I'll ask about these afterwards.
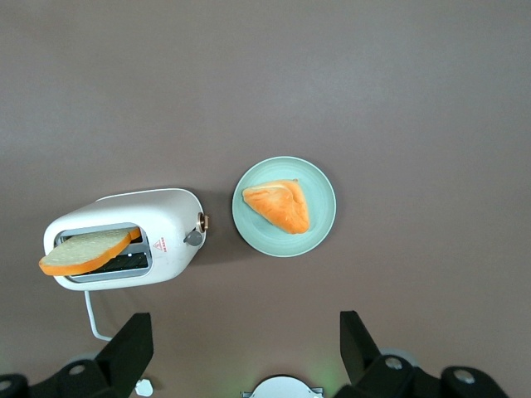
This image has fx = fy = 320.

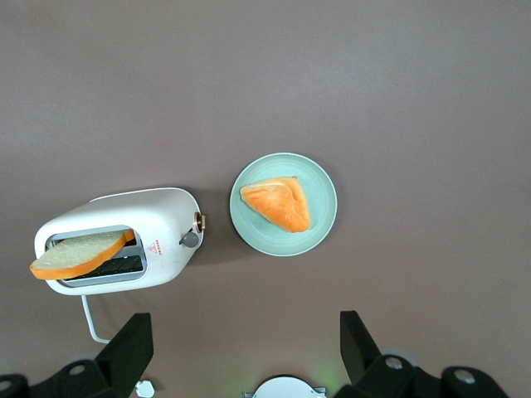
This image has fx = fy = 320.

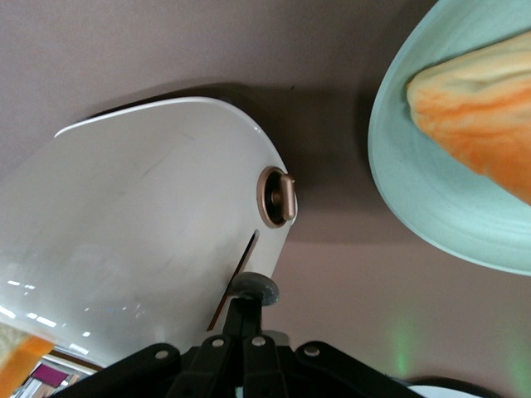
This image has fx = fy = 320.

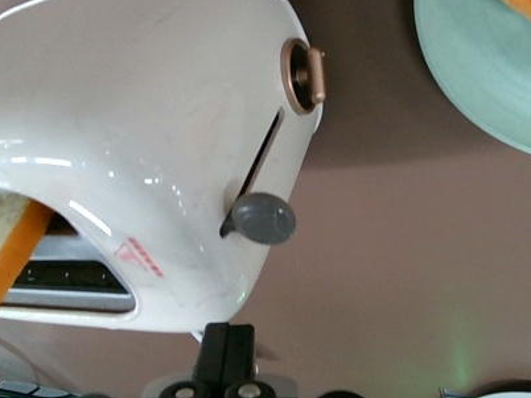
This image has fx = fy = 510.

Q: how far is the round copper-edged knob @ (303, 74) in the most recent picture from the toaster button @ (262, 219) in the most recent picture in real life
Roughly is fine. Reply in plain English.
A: Measured point to point, the toaster button @ (262, 219) in the most recent picture and the round copper-edged knob @ (303, 74) in the most recent picture are 10 centimetres apart.
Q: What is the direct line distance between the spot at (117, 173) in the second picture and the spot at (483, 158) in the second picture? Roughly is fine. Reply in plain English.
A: The real-world distance between the spot at (117, 173) in the second picture and the spot at (483, 158) in the second picture is approximately 69 centimetres.
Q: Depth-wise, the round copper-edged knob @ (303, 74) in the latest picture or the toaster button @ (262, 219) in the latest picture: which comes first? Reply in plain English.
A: Looking at the round copper-edged knob @ (303, 74) in the latest picture and the toaster button @ (262, 219) in the latest picture, the camera sits closer to the toaster button.
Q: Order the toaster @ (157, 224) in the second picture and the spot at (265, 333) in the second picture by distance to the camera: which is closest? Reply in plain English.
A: The toaster @ (157, 224) in the second picture and the spot at (265, 333) in the second picture differ in depth, and the closer of them is the toaster @ (157, 224) in the second picture.
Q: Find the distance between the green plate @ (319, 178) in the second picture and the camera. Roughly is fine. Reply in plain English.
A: Looking through the camera, the green plate @ (319, 178) in the second picture is about 60 centimetres away.
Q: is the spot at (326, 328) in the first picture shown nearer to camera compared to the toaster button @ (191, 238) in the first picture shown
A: No.
